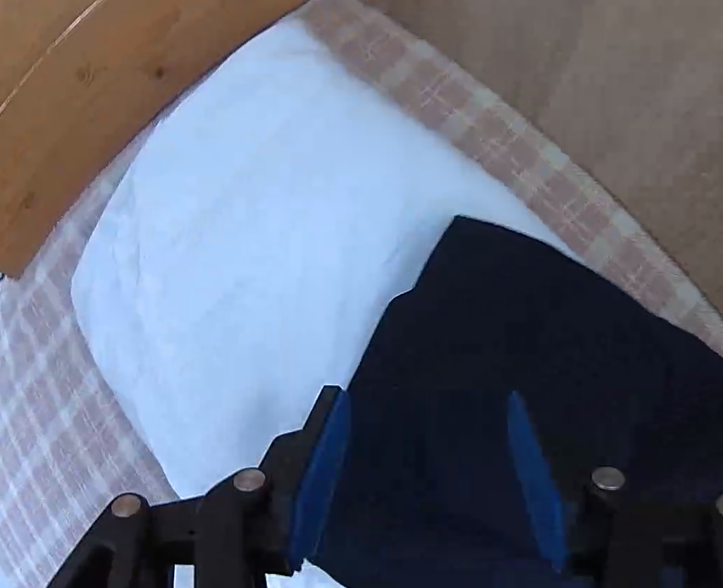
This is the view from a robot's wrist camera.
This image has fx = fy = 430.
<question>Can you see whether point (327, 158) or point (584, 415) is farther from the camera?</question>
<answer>Point (327, 158)</answer>
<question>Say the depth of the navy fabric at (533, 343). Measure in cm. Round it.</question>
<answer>16 centimetres</answer>
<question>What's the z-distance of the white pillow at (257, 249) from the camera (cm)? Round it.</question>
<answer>18 centimetres</answer>
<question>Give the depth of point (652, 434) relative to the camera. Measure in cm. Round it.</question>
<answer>15 centimetres</answer>
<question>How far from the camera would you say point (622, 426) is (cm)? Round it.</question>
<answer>15 centimetres</answer>
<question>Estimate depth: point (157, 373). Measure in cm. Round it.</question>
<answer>18 centimetres</answer>
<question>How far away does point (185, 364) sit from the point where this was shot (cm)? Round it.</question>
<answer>17 centimetres</answer>
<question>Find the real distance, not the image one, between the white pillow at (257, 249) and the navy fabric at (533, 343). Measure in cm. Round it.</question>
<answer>12 centimetres</answer>
